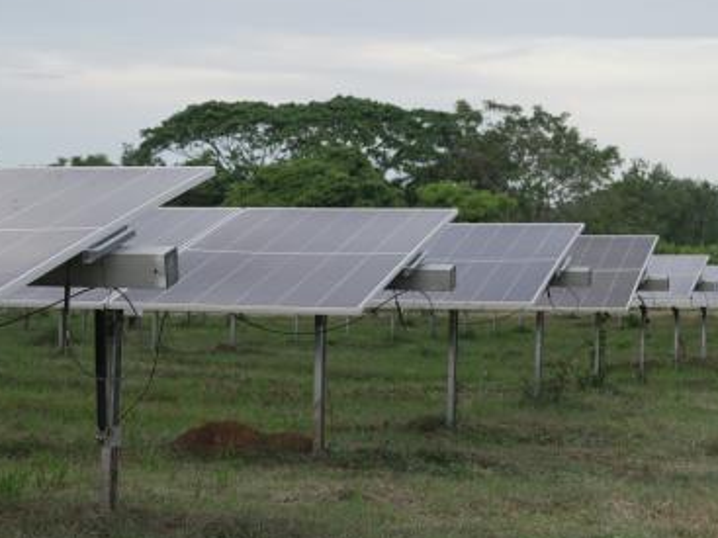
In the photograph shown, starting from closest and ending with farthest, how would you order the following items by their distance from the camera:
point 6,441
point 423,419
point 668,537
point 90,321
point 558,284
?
point 668,537 < point 6,441 < point 423,419 < point 558,284 < point 90,321

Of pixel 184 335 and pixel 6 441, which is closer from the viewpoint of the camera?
pixel 6 441

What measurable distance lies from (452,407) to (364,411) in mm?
2312

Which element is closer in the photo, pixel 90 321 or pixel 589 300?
pixel 589 300

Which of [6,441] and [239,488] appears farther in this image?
[6,441]

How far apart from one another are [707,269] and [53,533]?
123 feet

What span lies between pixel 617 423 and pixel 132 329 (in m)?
20.5

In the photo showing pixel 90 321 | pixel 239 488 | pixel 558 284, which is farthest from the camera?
pixel 90 321

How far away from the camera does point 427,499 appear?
43.6 ft

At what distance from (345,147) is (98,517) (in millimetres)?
57100

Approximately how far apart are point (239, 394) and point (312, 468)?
8228 mm

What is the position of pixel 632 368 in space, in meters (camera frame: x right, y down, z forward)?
(6.92, 2.52, 34.29)

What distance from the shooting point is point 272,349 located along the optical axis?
34.9 metres

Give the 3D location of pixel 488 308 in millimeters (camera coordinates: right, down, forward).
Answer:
(1911, 578, 20046)

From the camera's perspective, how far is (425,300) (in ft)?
68.6

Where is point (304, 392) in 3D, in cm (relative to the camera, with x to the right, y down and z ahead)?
(-98, 219, 2410)

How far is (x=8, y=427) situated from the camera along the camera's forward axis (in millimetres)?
17706

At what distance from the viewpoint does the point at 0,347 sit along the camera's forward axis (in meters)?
30.0

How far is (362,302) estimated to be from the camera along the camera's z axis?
14820 mm

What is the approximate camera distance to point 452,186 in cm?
7198

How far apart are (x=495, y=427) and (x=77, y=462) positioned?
24.0 ft

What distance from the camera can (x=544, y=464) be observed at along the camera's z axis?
1623 centimetres

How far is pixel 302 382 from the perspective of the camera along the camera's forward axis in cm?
2602
